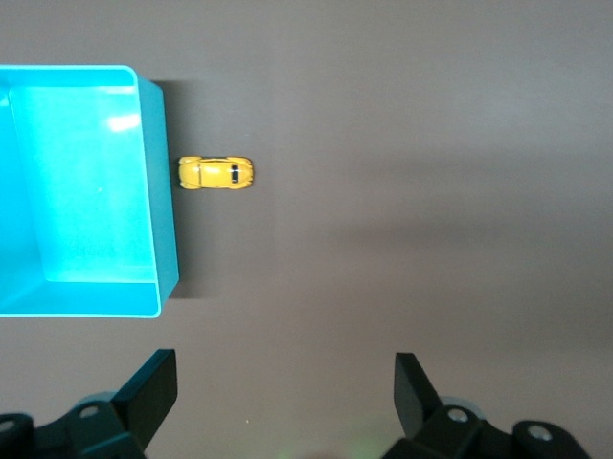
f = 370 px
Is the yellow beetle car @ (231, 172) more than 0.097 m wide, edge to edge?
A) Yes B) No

B) No

